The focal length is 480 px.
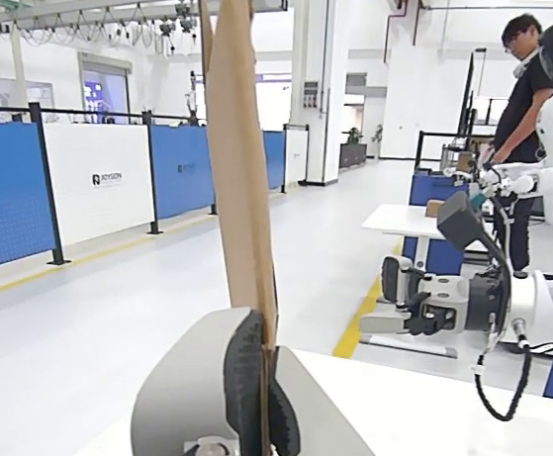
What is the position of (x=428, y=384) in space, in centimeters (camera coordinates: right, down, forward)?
(23.4, 23.2, 69.3)

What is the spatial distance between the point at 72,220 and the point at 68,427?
9.170 feet

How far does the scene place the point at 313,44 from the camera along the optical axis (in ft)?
21.772

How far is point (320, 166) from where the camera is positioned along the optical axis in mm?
7052

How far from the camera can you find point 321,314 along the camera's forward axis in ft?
9.857

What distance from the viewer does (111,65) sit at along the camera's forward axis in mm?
6518

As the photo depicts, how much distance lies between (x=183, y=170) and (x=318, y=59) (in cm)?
247.1

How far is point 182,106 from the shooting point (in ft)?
22.805

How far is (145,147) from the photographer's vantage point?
4.926 m

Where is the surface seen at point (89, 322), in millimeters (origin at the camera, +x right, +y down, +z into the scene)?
(-1060, 518, 2613)

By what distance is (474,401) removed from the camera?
2.137 feet

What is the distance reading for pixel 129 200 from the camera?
15.565 feet

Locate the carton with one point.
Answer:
(240, 148)

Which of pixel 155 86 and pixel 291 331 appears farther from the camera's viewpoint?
pixel 155 86

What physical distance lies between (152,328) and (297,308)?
38.26 inches

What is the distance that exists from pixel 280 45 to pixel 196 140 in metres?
2.578

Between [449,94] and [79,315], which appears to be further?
[449,94]

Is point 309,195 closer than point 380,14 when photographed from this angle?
Yes
